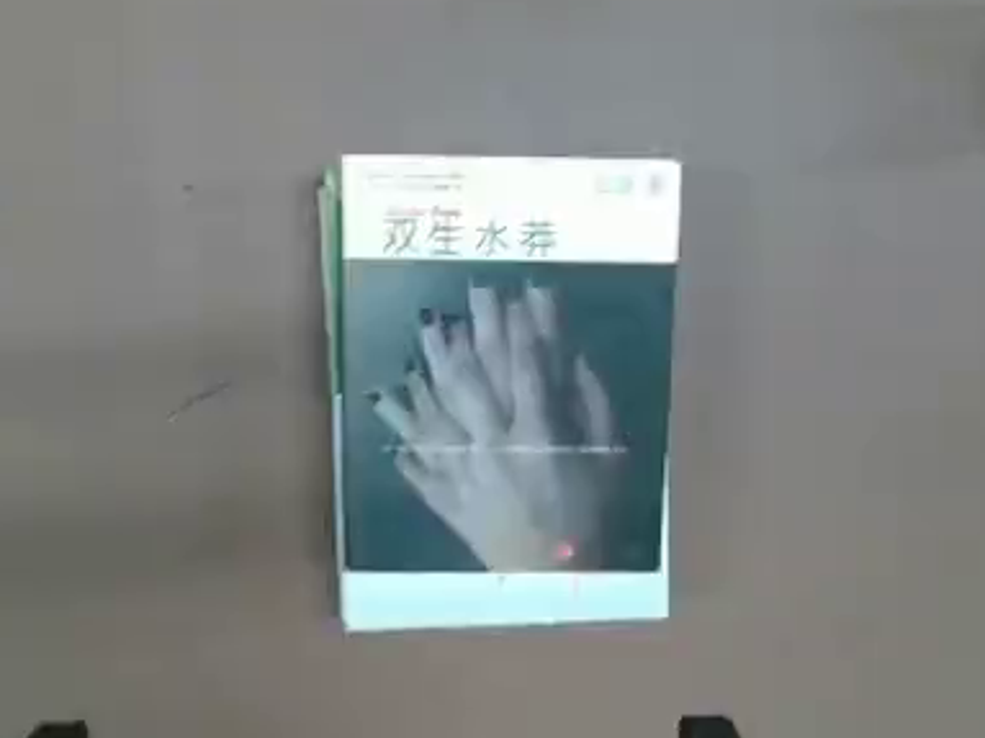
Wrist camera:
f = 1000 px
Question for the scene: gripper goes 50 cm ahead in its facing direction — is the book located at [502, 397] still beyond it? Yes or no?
No
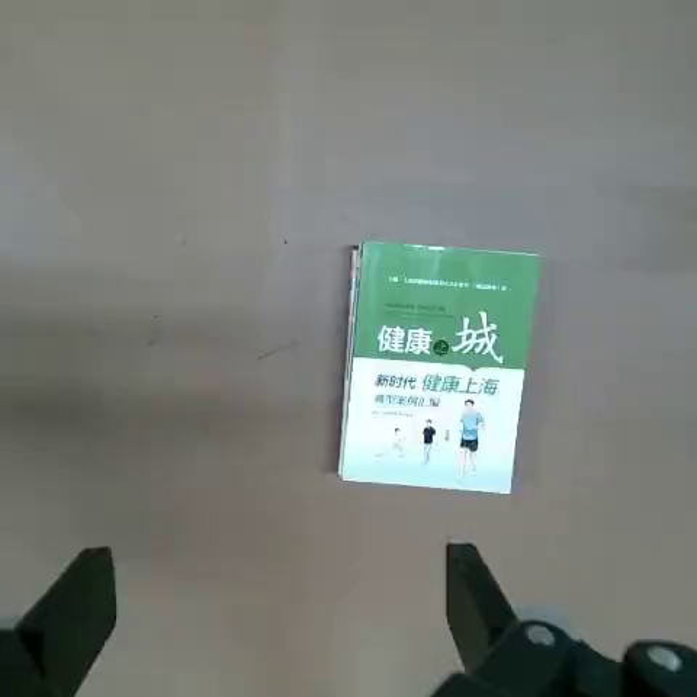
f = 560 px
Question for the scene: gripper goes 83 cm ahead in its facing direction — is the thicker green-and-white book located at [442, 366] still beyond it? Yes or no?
No
